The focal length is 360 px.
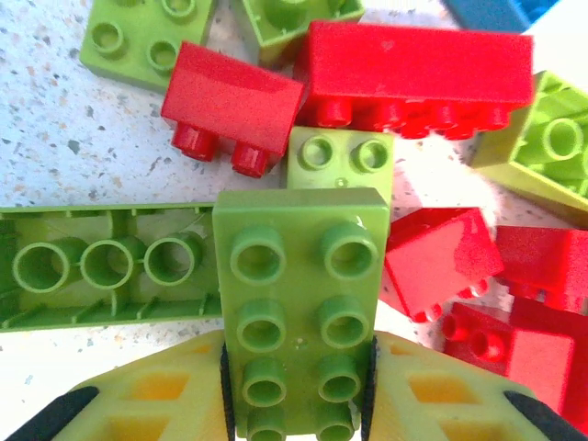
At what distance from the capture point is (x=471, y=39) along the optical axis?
9.5 centimetres

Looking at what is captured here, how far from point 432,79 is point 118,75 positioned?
89 mm

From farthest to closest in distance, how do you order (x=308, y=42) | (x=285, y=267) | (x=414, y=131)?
(x=414, y=131)
(x=308, y=42)
(x=285, y=267)

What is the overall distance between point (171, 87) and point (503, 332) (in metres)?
0.113

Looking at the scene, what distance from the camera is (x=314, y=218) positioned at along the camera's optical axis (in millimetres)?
65

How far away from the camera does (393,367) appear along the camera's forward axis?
0.230ft

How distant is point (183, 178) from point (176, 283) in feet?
0.121

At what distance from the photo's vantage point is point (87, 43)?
0.101 metres

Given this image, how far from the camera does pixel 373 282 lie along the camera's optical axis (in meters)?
0.072

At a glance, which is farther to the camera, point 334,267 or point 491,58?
point 491,58

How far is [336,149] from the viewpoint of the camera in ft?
0.332

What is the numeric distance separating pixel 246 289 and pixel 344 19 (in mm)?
78

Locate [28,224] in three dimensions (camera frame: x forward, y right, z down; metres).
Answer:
(0.104, -0.078, 0.001)

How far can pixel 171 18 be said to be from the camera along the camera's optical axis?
103 millimetres

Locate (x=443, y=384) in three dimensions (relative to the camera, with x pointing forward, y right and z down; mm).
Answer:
(70, 29, 32)

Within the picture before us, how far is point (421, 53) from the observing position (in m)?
0.093

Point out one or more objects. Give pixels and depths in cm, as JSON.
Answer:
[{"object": "green brick", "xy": [299, 266], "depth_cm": 6.9}]

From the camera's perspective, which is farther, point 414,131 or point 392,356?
point 414,131
